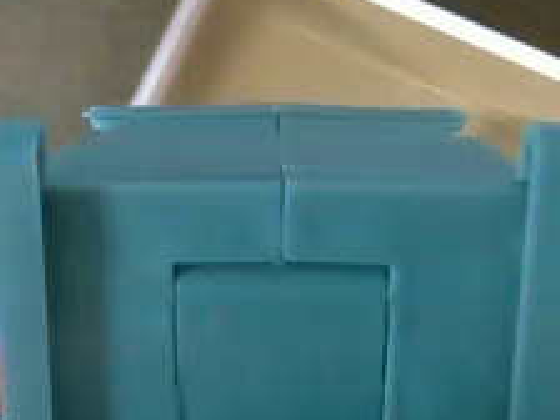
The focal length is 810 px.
If I'm looking through this camera, how far away is the spot at column 138, row 118? Use centimeters. approximately 8.7 cm
If I'm looking through this camera, how far away is the spot at column 166, row 276? Use centimeters. approximately 6.6 cm
If I'm looking through this camera, how far away is the spot at column 543, row 391? Use centimeters. approximately 7.0 cm
